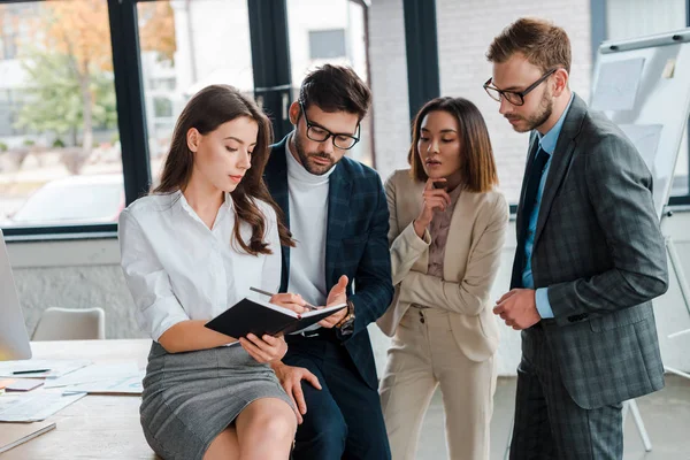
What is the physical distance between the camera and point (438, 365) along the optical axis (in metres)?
2.75

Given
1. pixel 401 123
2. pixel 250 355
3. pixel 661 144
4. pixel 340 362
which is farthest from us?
pixel 401 123

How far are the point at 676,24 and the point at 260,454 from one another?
370 cm

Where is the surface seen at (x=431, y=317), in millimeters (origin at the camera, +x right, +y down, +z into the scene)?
(294, 298, 2754)

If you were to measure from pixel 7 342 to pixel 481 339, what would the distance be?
147 centimetres

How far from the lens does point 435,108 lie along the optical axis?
2.82m

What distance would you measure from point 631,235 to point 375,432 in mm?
934

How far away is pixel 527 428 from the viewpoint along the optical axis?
245cm

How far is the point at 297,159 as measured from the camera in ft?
8.33

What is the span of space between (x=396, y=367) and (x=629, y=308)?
0.90m

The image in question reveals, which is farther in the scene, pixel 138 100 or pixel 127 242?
pixel 138 100

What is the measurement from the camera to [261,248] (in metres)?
2.24

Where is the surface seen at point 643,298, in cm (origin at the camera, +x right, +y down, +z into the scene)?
(76, 17, 206)

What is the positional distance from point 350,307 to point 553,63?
3.00ft

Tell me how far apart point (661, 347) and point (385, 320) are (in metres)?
2.49

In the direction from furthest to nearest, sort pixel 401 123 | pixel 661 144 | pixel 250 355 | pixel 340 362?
pixel 401 123, pixel 661 144, pixel 340 362, pixel 250 355

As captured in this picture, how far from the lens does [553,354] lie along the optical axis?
7.31 ft

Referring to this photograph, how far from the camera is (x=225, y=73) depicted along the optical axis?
16.2ft

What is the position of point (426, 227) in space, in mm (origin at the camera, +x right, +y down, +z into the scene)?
(270, -10, 2711)

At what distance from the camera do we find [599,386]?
215 cm

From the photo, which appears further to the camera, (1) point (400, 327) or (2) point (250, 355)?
(1) point (400, 327)

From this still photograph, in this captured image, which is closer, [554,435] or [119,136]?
[554,435]

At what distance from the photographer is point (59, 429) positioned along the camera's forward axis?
85.3 inches
